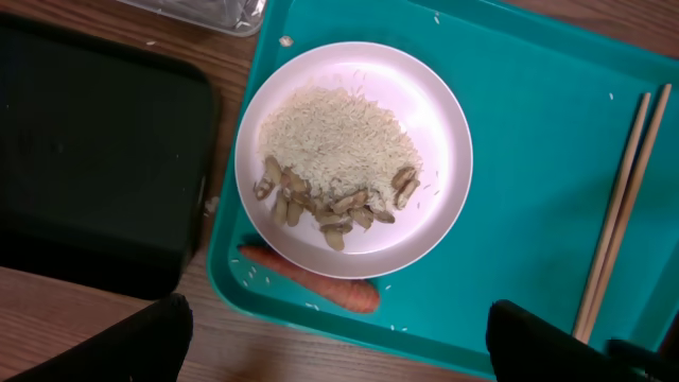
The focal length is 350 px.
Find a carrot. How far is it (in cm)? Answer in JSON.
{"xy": [352, 293], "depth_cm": 29.2}
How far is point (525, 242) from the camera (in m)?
0.306
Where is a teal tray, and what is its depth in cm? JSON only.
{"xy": [547, 81], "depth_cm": 27.8}
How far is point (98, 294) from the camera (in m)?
0.314
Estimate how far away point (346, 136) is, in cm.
27.8
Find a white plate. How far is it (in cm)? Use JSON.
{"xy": [347, 65], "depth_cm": 26.8}
